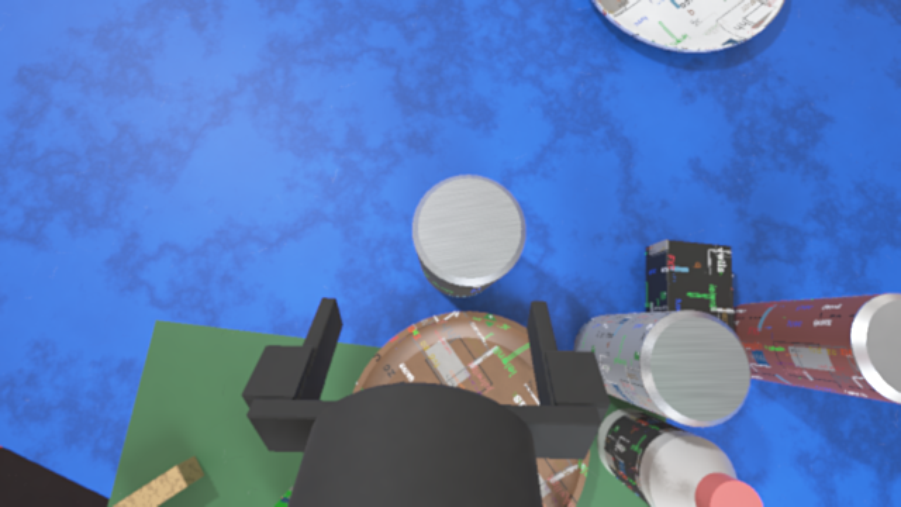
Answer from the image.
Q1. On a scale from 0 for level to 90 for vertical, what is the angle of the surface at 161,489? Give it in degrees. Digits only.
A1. 0

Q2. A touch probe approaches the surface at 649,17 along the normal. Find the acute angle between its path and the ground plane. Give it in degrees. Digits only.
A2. 90

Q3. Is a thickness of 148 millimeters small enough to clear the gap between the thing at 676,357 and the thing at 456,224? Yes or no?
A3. no

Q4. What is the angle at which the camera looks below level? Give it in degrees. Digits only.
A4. 79

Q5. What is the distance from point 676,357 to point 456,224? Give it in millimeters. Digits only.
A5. 151

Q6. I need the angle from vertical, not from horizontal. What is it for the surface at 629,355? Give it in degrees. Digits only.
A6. 0

